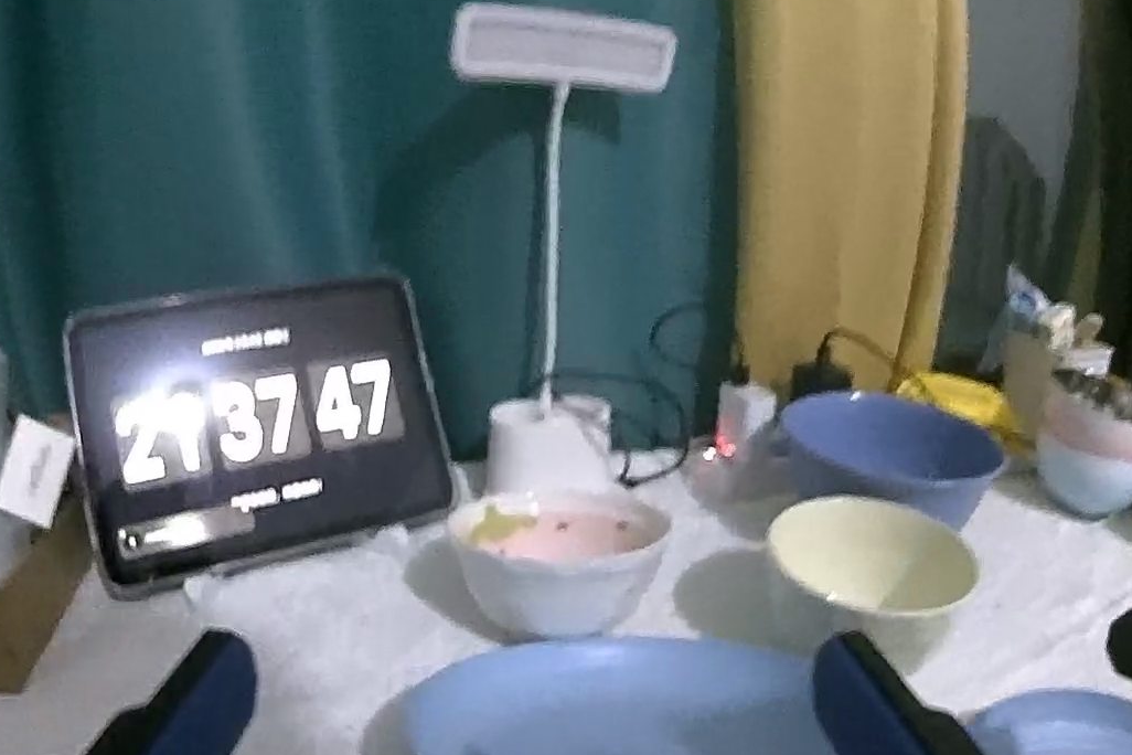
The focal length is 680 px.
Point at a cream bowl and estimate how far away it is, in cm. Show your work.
Position in the image: (548, 565)
Opposite edges: (460, 567), (660, 560)
Span in the image = √((660 - 460)² + (567 - 560)²) = 200 px
True span ≈ 9.8 cm
Distance = focal length × true span / span in the image = 680 × 9.8 / 200 = 33.3 cm
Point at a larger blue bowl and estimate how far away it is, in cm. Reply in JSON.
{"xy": [879, 446], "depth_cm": 47.4}
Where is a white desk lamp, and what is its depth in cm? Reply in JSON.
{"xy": [543, 446], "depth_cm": 47.5}
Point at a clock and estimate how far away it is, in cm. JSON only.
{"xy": [243, 426], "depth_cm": 40.5}
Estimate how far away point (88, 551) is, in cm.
38.4
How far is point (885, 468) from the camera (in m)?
0.473
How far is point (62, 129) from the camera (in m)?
0.367
